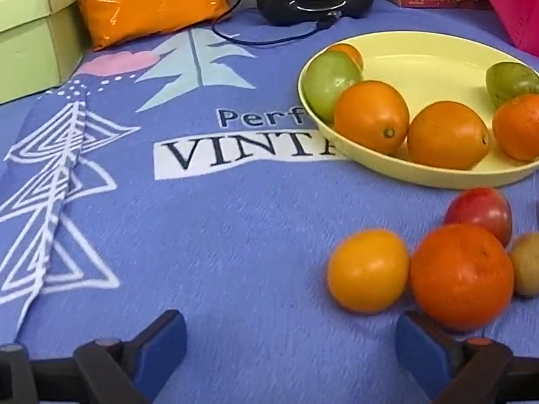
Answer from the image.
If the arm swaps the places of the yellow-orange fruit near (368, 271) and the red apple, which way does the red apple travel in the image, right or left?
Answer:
Left
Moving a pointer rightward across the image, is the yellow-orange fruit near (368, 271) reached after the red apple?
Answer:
No
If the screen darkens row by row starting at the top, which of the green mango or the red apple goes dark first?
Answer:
The green mango
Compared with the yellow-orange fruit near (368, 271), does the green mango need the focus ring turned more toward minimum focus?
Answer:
No
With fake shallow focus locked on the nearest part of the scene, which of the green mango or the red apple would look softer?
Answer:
The green mango
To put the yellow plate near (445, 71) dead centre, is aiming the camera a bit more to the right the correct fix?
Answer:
Yes
